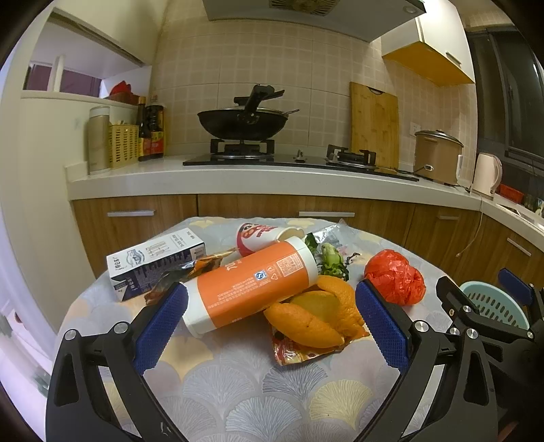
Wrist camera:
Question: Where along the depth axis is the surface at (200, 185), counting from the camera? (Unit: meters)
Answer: The camera is 0.418 meters from the surface at (200, 185).

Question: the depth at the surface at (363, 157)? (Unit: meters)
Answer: I'd say 0.689 meters.

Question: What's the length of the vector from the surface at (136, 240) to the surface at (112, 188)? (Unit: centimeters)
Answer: approx 14.7 centimeters

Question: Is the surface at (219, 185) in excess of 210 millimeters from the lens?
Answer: Yes

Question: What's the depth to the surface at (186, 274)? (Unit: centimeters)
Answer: It's about 16.9 centimeters away.

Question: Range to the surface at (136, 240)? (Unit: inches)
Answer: Looks like 17.8 inches.

